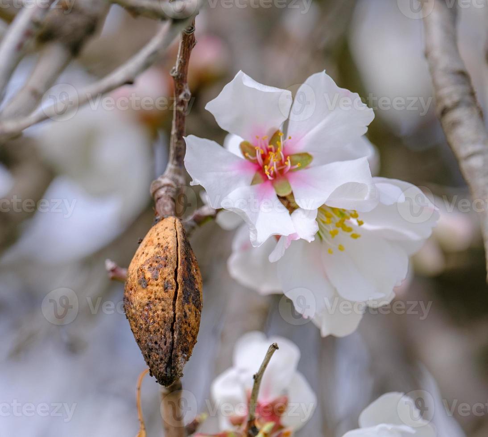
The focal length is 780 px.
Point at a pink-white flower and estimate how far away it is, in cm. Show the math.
Pixel: (281, 157)
Edges: (186, 165), (365, 157)
Apparent size = sqrt((365 - 186)^2 + (165 - 157)^2) = 179 px
Physical size ≈ 3.9 cm
Depth = focal length * physical size / apparent size = 780 * 3.9 / 179 = 17.0 cm
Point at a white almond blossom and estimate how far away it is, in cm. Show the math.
Pixel: (341, 257)
Edges: (249, 286), (436, 218)
Apparent size = sqrt((436 - 249)^2 + (286 - 218)^2) = 199 px
Physical size ≈ 4.5 cm
Depth = focal length * physical size / apparent size = 780 * 4.5 / 199 = 17.6 cm
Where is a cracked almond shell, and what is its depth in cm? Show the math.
Pixel: (165, 299)
Edges: (163, 218), (165, 385)
Apparent size = sqrt((165 - 163)^2 + (385 - 218)^2) = 167 px
Physical size ≈ 3.1 cm
Depth = focal length * physical size / apparent size = 780 * 3.1 / 167 = 14.5 cm
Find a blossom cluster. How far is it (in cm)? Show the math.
Pixel: (308, 198)
Edges: (226, 85), (384, 303)
Apparent size = sqrt((384 - 226)^2 + (303 - 85)^2) = 269 px
Physical size ≈ 6.0 cm
Depth = focal length * physical size / apparent size = 780 * 6.0 / 269 = 17.4 cm
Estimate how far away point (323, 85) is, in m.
0.167
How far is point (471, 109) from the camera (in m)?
0.178
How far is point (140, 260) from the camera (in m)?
0.151
